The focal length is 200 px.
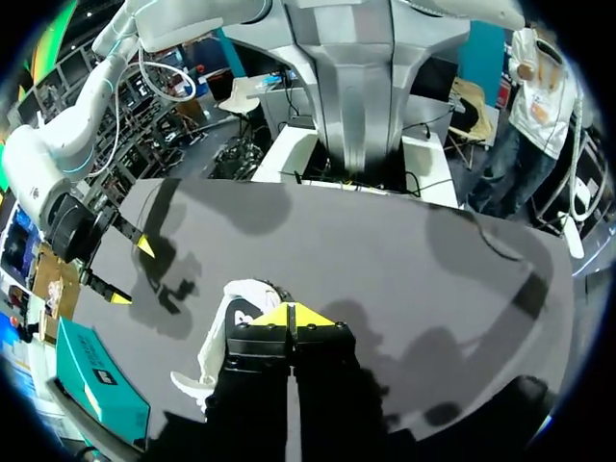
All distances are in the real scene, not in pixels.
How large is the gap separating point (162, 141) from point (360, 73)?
2551 mm

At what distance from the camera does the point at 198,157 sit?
2.035m

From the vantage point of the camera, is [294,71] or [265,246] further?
[294,71]

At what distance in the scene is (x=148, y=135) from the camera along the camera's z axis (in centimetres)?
169.4

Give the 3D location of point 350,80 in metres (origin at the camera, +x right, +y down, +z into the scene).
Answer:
(0.137, -0.406, 0.431)

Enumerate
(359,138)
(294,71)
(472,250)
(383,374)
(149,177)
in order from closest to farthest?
(383,374) < (472,250) < (294,71) < (359,138) < (149,177)

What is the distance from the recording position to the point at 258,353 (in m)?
0.071

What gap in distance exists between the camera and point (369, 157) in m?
0.669

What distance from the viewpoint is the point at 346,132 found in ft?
1.959

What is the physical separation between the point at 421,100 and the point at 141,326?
132.0cm

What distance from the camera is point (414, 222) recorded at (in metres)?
0.349

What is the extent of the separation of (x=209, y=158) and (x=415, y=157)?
6.479 feet

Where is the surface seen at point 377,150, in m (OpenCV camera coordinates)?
(0.278, -0.285, 0.657)

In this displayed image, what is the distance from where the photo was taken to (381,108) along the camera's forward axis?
20.20 inches

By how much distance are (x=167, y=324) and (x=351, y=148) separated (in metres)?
0.733

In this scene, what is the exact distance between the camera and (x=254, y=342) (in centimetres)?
7.6

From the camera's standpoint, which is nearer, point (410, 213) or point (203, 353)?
point (203, 353)

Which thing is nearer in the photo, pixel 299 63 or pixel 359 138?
pixel 299 63

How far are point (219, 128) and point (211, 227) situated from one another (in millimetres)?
2503

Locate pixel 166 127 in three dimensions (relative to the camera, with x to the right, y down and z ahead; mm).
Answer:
(-1987, -1516, 2252)

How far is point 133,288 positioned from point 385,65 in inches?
35.81

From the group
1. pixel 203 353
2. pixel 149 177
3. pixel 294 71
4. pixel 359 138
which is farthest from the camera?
pixel 149 177

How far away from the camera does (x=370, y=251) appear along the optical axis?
1.115ft
